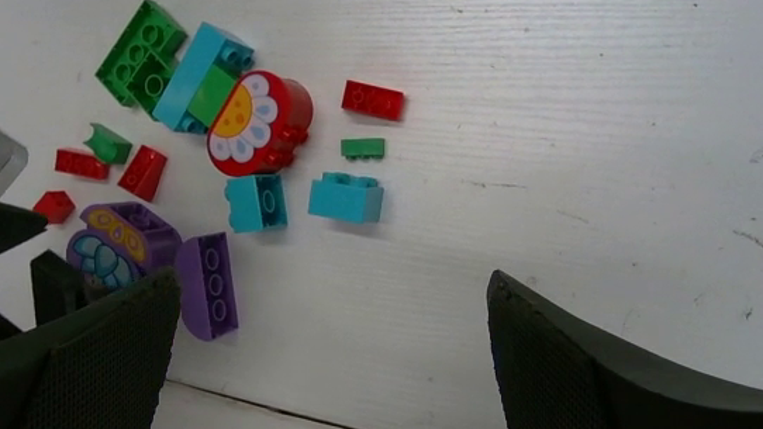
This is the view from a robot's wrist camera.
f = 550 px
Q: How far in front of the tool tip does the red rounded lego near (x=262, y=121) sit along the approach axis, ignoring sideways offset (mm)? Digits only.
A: 153
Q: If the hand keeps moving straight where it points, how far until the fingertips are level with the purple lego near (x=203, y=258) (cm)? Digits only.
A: 11.1
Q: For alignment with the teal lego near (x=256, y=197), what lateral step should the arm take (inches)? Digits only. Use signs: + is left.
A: 2.0
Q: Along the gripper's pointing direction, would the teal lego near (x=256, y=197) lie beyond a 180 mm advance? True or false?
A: False.
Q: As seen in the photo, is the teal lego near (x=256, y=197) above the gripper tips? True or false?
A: True.
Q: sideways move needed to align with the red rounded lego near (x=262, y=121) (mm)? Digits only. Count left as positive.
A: 46
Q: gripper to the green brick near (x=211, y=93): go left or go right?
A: left
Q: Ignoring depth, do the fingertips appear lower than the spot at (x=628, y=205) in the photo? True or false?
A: True.
